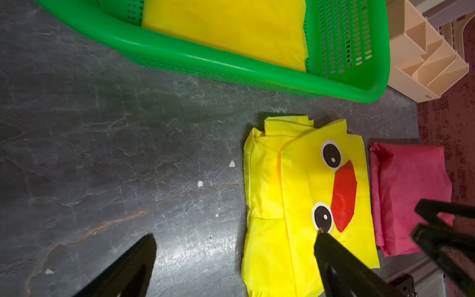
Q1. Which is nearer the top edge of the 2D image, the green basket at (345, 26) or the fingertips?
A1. the green basket at (345, 26)

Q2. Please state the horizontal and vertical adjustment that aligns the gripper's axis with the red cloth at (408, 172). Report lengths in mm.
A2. 363 to the right, 114 down

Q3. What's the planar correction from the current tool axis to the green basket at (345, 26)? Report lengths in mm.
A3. 177 to the right, 130 up

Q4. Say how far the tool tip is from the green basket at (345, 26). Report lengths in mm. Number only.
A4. 339

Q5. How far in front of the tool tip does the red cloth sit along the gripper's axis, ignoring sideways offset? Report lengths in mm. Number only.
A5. 227

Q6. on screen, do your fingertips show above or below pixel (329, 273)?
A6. above

